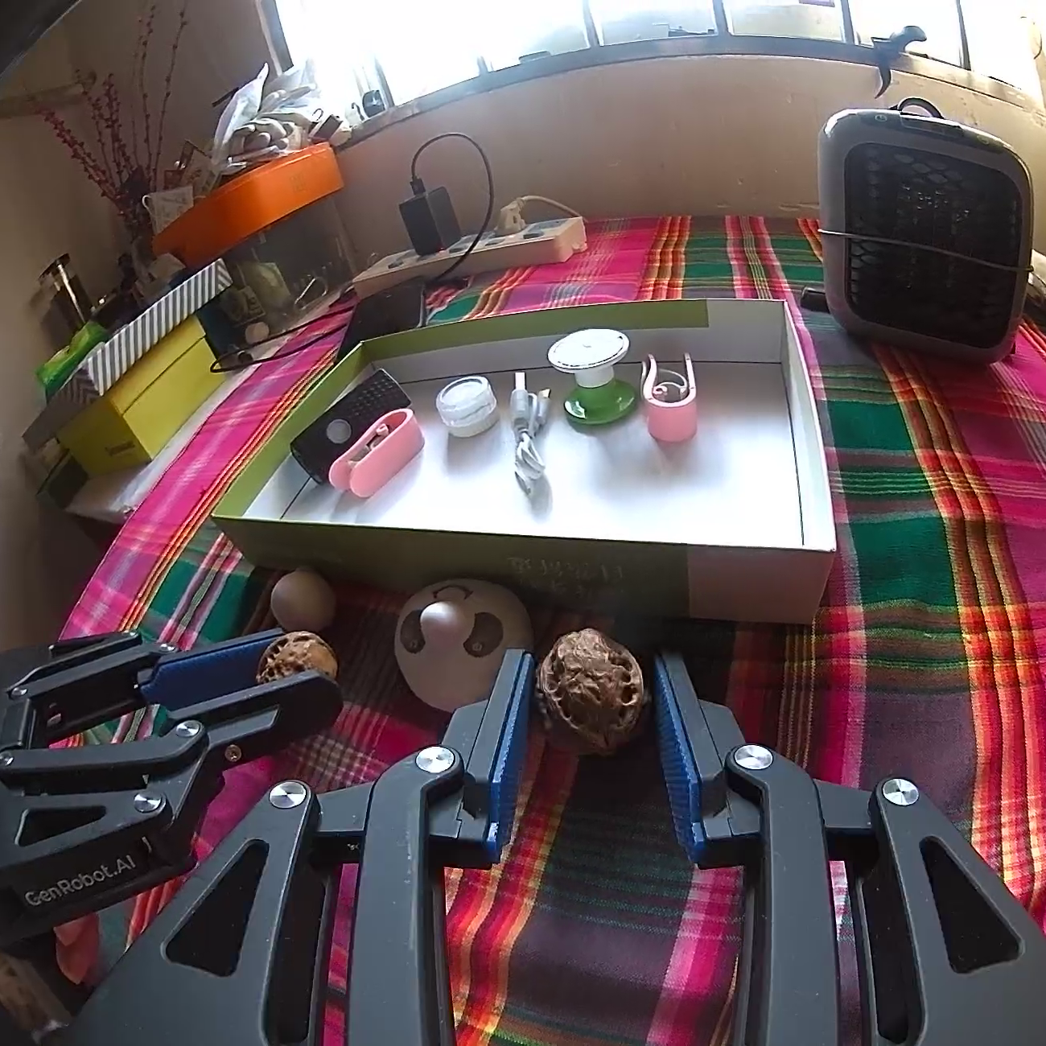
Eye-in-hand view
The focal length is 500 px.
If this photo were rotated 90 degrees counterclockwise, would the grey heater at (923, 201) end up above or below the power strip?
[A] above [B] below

A

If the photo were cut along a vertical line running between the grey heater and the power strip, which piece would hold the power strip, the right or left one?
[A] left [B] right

A

